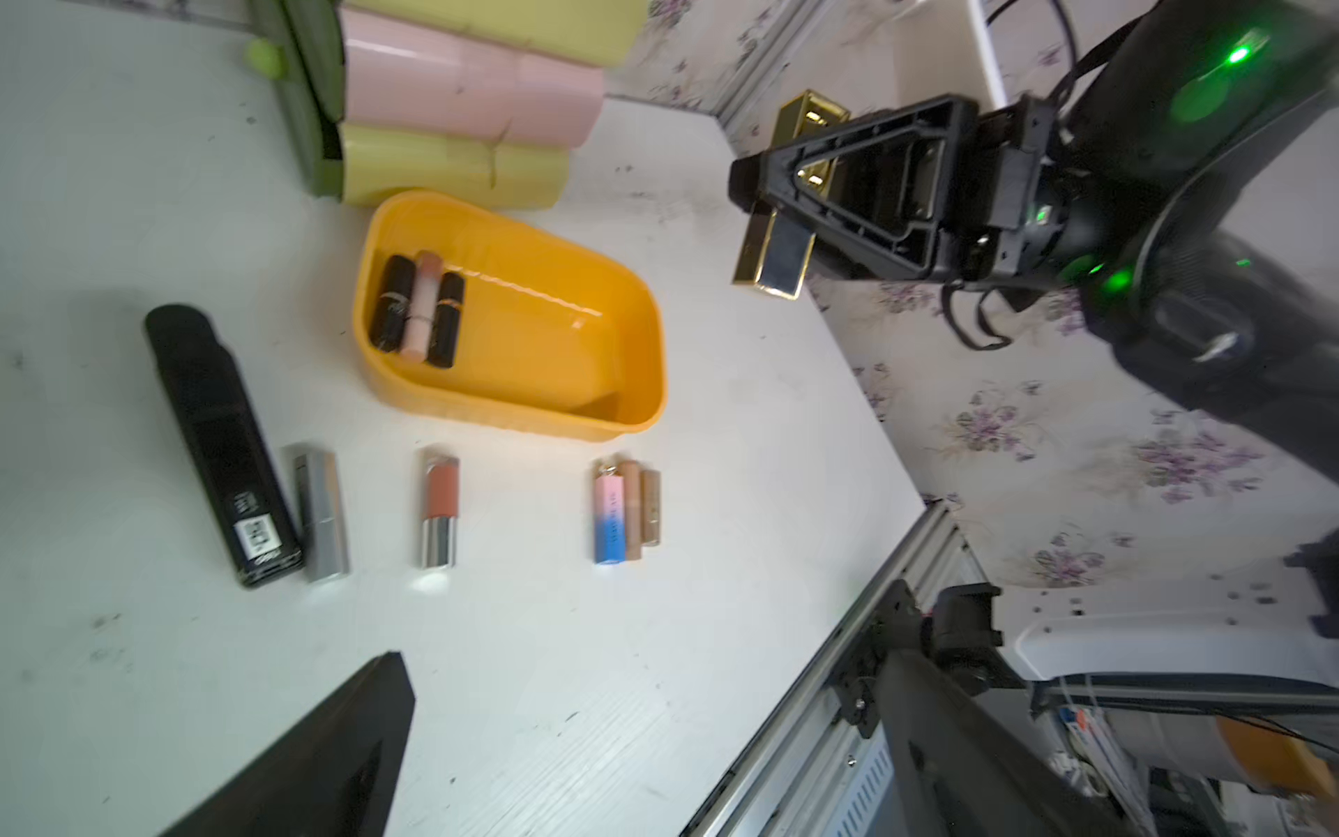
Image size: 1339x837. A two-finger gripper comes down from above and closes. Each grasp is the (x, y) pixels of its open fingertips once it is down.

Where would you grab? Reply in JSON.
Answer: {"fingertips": [[358, 262], [465, 331]]}

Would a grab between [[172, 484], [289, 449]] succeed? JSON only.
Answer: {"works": true}

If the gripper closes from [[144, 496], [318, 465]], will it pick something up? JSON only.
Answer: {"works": true}

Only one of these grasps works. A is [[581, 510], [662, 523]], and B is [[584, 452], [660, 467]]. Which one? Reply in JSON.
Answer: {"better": "A", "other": "blocked"}

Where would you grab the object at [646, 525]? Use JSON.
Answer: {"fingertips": [[580, 511], [663, 517]]}

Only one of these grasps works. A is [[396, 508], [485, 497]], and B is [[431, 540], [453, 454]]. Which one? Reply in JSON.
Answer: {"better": "A", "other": "slips"}

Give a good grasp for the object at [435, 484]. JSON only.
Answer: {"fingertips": [[410, 499], [473, 497]]}

